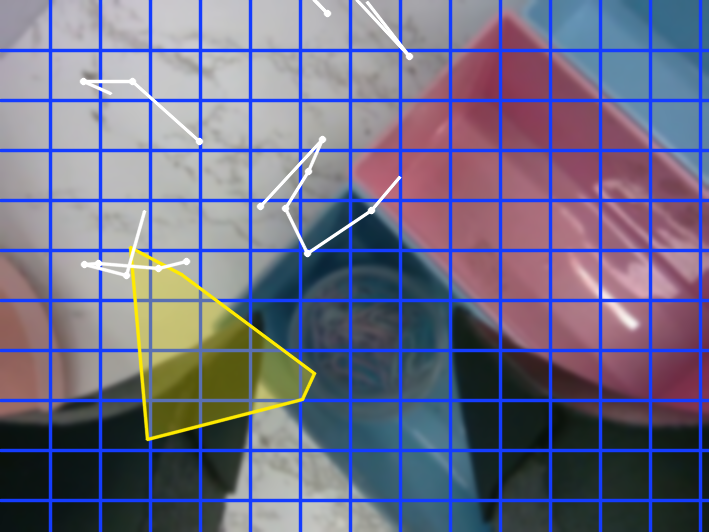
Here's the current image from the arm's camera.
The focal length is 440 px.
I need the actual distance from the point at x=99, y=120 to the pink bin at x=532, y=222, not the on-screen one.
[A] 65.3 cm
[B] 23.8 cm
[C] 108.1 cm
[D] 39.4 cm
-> [B]
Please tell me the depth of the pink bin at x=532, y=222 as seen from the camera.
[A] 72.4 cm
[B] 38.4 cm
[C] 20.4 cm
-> [C]
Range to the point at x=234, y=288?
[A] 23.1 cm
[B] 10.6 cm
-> [A]
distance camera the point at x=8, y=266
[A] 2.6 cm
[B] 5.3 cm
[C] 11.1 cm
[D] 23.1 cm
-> [D]
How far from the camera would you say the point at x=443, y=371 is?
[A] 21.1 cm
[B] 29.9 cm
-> [A]
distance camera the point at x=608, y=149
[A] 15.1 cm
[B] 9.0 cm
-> [A]
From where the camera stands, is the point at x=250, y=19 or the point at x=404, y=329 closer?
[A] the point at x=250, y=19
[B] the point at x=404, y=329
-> [B]
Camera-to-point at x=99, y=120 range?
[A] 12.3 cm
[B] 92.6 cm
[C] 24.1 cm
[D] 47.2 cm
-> [C]
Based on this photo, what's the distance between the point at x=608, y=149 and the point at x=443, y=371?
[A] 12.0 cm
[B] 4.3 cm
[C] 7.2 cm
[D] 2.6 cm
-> [A]
